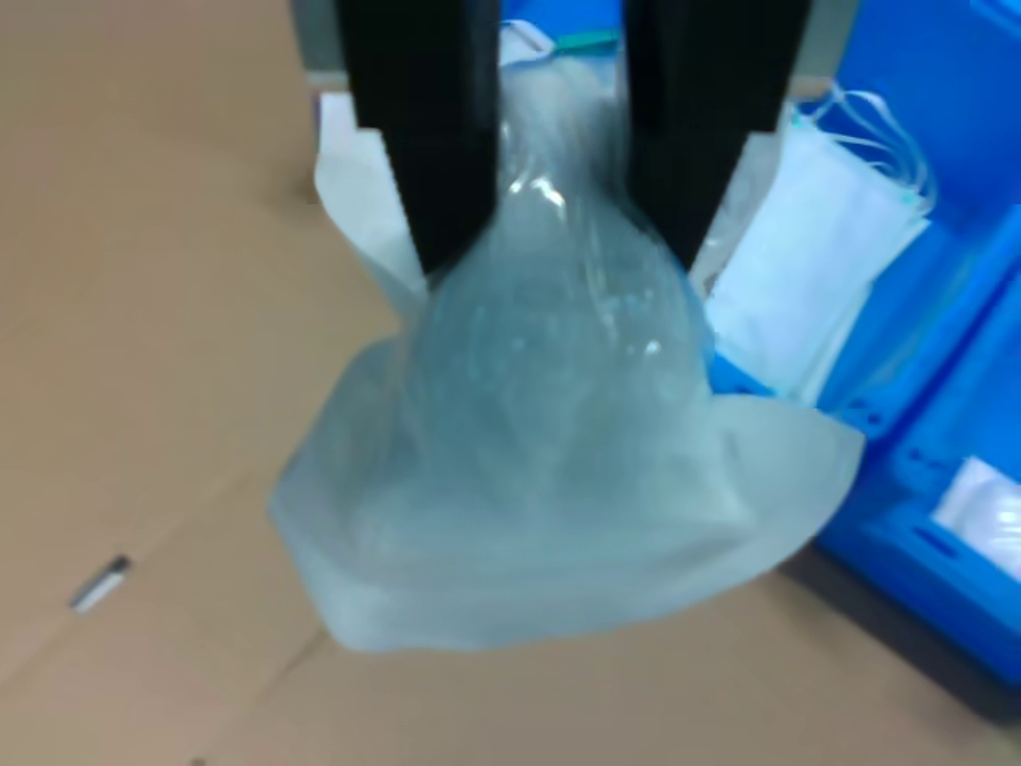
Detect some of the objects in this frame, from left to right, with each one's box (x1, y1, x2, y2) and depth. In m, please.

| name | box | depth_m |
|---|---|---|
| blue plastic bin | [504, 0, 1021, 699] | 0.392 |
| white face mask | [707, 89, 935, 404] | 0.543 |
| white plastic packet | [933, 458, 1021, 581] | 0.486 |

